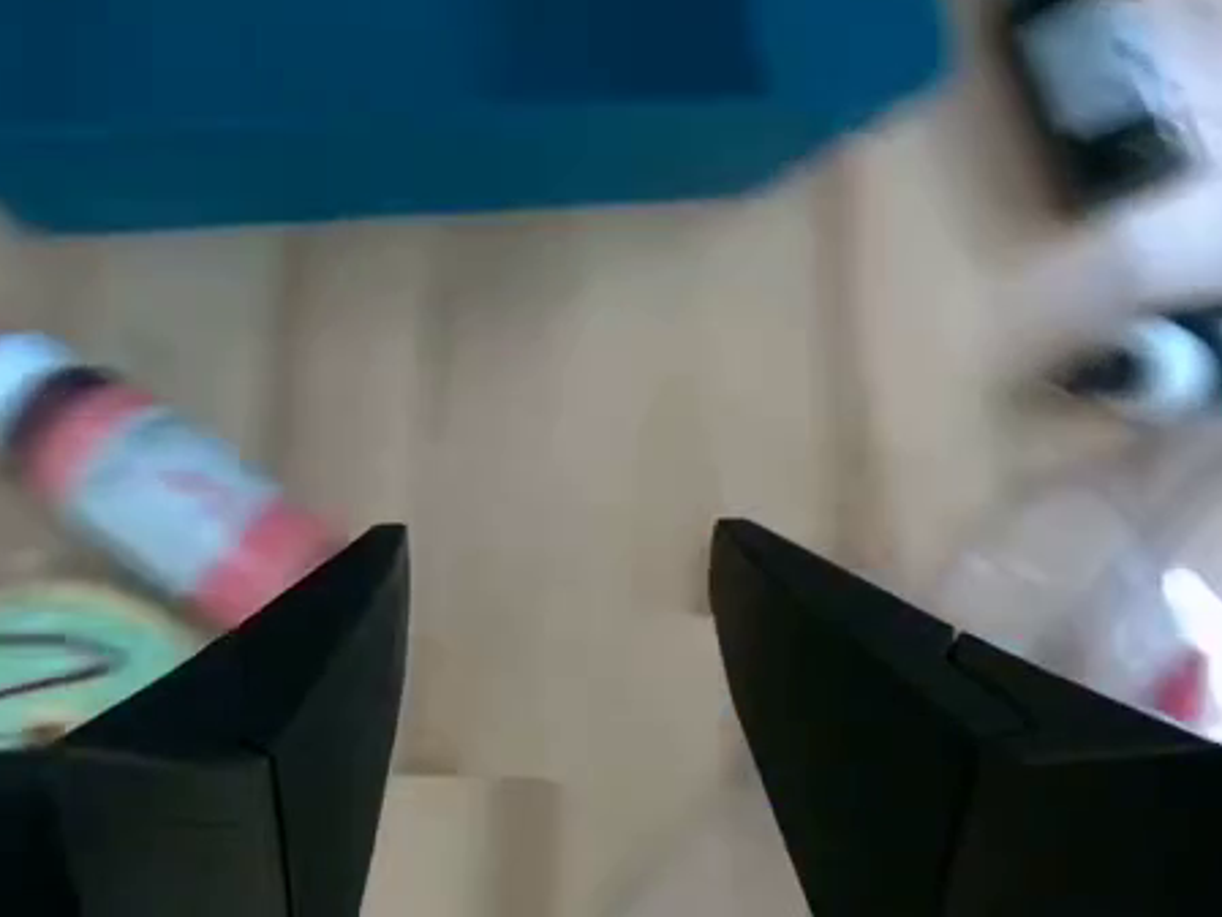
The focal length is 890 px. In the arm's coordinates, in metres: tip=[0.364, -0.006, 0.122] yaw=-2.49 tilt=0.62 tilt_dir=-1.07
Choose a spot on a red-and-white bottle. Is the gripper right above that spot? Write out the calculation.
Red-and-white bottle: pixel (123, 485)
Spot straight below the gripper: (483, 615)
Error right in the picture ≈ -0.084 m
Error up in the picture ≈ 0.025 m
Picture right, in the arm's axes = (cos(yaw), sin(yaw)) = (cos(-2.49), sin(-2.49)) = (-0.795, -0.606)
Picture up, in the arm's axes = (-sin(yaw), cos(yaw)) = (0.606, -0.795)
Move = error right × picture right + error up × picture up = -0.084 × (-0.795, -0.606) + 0.025 × (0.606, -0.795) = (0.082, 0.031) m
New position = tip + move = (0.364, -0.006) + (0.082, 0.031) = (0.446, 0.025) m
Length of the move = √(0.082² + 0.031²) = 0.088 m
Lined up (within 0.02 m)? 0.088 ≥ 0.02, so no
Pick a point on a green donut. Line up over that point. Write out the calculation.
Green donut: pixel (14, 673)
Spot straight below the gripper: (483, 615)
Error right in the picture ≈ -0.104 m
Error up in the picture ≈ -0.015 m
Picture right, in the arm's axes = (cos(yaw), sin(yaw)) = (cos(-2.49), sin(-2.49)) = (-0.795, -0.606)
Picture up, in the arm's axes = (-sin(yaw), cos(yaw)) = (0.606, -0.795)
Move = error right × picture right + error up × picture up = -0.104 × (-0.795, -0.606) + (-0.015) × (0.606, -0.795) = (0.074, 0.075) m
New position = tip + move = (0.364, -0.006) + (0.074, 0.075) = (0.438, 0.069) m
Length of the move = √(0.074² + 0.075²) = 0.105 m
Already lined up (within 0.02 m)? 0.105 ≥ 0.02, so no
